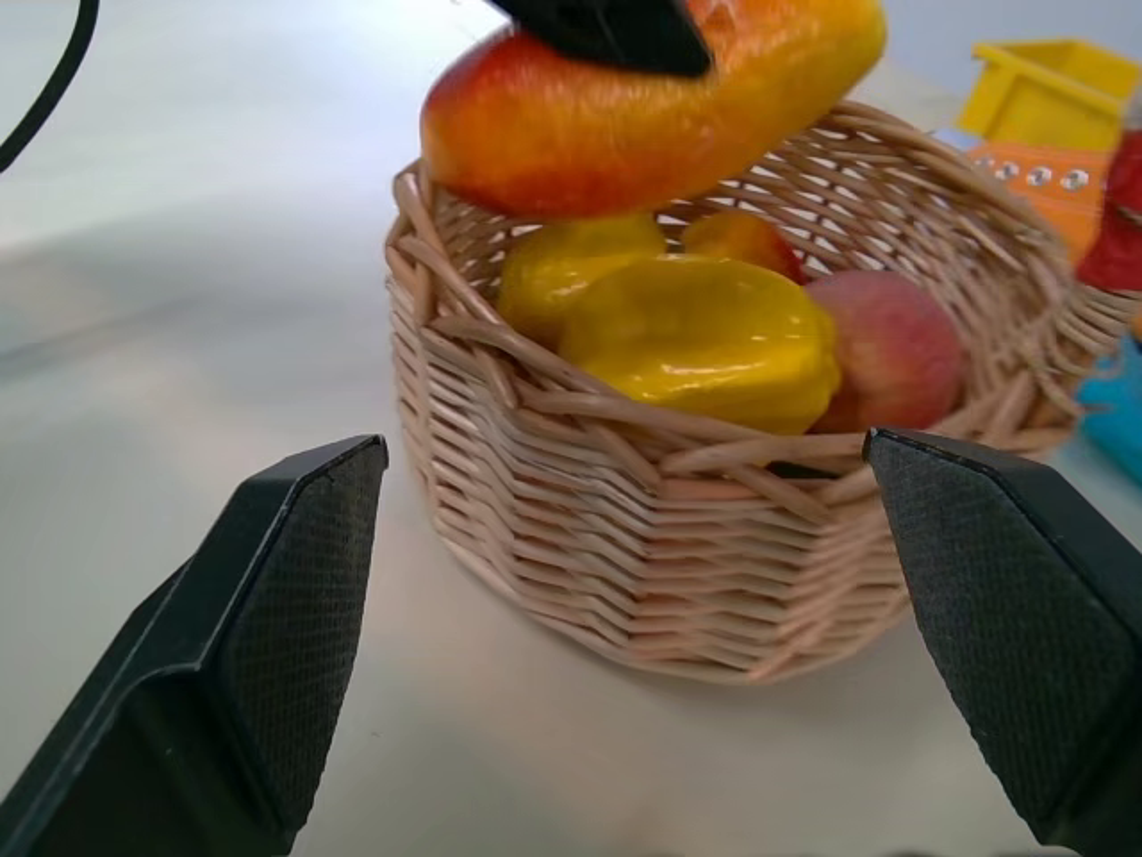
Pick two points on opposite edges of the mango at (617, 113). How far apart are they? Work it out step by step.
Actual span: about 11.0 cm
Opposite edges: (423, 146), (865, 73)
Span in the image = sqrt((865 - 423)^2 + (146 - 73)^2) = 448 px
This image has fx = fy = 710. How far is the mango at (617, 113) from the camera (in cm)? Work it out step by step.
Depth = focal length * actual span / span in the image = 710 * 11.0 / 448 = 17.4 cm
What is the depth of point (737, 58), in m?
0.15
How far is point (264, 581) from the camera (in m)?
0.06
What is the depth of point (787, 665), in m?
0.20
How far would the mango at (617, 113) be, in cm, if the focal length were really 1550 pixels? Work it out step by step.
Depth = focal length * actual span / span in the image = 1550 * 11.0 / 448 = 38.1 cm
